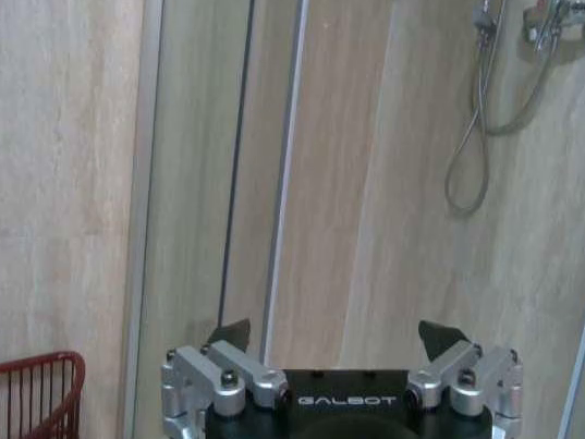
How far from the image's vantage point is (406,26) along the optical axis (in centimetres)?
126.1

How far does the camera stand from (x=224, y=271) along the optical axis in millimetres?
600

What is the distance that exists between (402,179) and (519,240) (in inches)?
16.20

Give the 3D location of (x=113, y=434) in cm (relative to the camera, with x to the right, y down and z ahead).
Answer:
(-45.3, 41.1, 94.1)

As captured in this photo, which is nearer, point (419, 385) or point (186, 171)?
point (419, 385)

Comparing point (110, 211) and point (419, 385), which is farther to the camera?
point (110, 211)

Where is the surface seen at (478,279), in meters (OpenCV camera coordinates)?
(0.584, 0.140, 1.066)

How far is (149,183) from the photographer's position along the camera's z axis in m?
0.844

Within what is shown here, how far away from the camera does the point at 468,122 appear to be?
108.6cm

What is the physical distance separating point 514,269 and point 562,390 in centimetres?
26.4

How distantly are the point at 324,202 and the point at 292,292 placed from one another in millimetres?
269

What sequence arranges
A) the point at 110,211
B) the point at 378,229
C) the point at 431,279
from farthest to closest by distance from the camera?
the point at 378,229
the point at 431,279
the point at 110,211

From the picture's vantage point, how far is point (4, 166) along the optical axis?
710 mm

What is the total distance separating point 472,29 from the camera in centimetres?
108.2

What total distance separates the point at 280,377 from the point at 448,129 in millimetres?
1166

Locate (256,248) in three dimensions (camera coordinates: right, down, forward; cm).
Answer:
(-5.5, 3.4, 56.9)

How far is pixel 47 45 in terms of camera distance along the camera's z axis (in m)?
0.711

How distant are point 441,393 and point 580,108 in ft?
3.476

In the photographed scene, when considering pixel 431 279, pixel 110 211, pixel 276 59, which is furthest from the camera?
pixel 431 279

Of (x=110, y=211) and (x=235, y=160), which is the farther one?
(x=110, y=211)

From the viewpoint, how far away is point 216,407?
0.129 metres

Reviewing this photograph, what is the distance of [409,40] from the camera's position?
125.3cm

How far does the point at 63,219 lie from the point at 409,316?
3.429 ft
